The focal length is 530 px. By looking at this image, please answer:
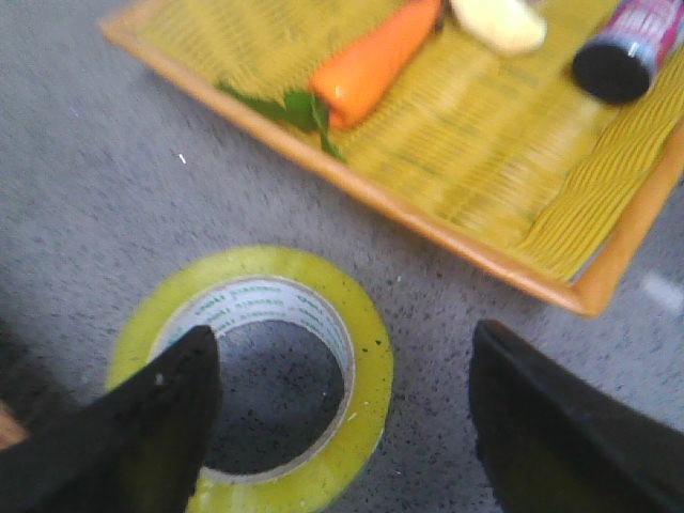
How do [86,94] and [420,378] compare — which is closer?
[420,378]

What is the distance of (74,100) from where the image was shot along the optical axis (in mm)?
338

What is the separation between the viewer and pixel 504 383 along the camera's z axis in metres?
0.096

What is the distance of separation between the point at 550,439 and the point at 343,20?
1.151 feet

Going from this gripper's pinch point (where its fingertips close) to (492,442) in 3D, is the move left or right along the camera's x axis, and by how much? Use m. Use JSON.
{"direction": "right", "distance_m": 0.029}

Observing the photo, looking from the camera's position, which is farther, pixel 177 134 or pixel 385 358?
pixel 177 134

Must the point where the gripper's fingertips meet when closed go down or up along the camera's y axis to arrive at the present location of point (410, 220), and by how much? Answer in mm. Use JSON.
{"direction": "up", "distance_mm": 39}

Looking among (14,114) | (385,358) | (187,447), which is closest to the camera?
(187,447)

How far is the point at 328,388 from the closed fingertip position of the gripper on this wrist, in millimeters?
139

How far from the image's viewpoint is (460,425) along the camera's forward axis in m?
0.241

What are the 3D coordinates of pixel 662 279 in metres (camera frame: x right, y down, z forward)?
(0.170, 0.024, 0.283)

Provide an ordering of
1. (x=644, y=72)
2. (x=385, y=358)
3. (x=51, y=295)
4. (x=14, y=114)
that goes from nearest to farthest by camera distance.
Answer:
1. (x=385, y=358)
2. (x=51, y=295)
3. (x=644, y=72)
4. (x=14, y=114)

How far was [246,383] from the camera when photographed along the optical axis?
0.819ft

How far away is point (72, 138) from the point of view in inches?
12.69

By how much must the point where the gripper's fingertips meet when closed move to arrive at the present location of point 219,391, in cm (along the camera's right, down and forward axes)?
(-2.7, 0.2, 0.1)

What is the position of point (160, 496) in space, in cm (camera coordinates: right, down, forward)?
(-2.9, 4.1, 8.4)

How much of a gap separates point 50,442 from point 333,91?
0.252 m

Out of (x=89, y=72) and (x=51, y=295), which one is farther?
(x=89, y=72)

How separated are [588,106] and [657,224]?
0.088 m

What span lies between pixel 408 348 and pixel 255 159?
14.4 centimetres

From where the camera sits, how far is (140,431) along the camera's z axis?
75 mm

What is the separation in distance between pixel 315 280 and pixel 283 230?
0.245 feet

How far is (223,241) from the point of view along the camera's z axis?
0.944ft

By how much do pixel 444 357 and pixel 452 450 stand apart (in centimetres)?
4.2

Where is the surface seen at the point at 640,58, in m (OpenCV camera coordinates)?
(0.173, -0.103, 0.309)

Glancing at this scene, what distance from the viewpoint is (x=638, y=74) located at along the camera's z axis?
1.027 ft

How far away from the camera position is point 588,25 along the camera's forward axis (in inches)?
15.14
